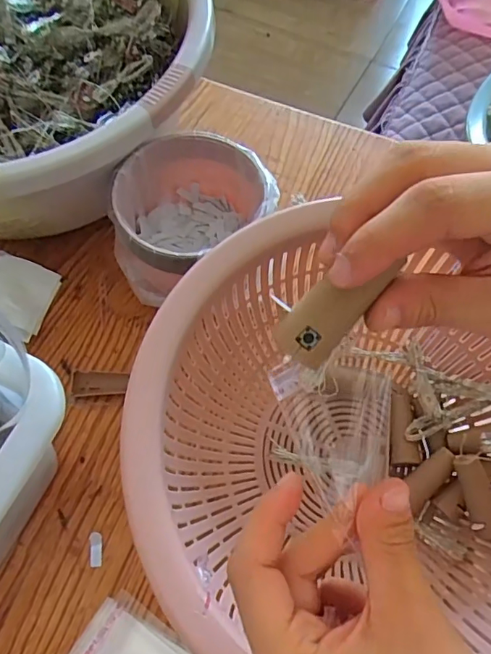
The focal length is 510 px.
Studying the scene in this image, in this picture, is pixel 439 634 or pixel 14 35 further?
pixel 14 35

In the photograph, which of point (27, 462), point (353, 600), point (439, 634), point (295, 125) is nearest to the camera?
point (439, 634)

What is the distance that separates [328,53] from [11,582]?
140.4cm

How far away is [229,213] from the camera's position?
0.445m

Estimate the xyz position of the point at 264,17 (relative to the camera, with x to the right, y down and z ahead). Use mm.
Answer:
(53, -851, 1392)

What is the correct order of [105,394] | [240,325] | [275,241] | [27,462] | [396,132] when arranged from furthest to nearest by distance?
[396,132] > [105,394] > [240,325] > [275,241] > [27,462]

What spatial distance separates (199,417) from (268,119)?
0.334 meters

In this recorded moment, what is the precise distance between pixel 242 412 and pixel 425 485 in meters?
0.136

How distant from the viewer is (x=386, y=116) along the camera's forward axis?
27.40 inches

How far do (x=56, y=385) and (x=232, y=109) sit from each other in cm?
36.8

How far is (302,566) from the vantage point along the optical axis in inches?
7.14

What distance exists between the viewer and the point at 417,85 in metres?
0.700

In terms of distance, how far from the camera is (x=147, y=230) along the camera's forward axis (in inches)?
17.19

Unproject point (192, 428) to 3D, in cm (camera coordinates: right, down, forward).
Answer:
(-3.4, 6.5, 32.4)

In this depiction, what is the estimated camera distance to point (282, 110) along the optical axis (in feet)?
1.710

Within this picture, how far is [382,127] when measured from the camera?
0.693 metres

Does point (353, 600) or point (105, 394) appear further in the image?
point (105, 394)

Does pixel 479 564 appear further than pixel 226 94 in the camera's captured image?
No

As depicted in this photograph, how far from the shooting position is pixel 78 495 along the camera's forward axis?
35.7cm

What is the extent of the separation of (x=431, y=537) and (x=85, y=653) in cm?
23.4

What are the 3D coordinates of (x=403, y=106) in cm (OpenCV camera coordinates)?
(21.6, -30.0, 69.0)

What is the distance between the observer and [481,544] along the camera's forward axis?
33.4cm

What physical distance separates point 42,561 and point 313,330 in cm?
28.0
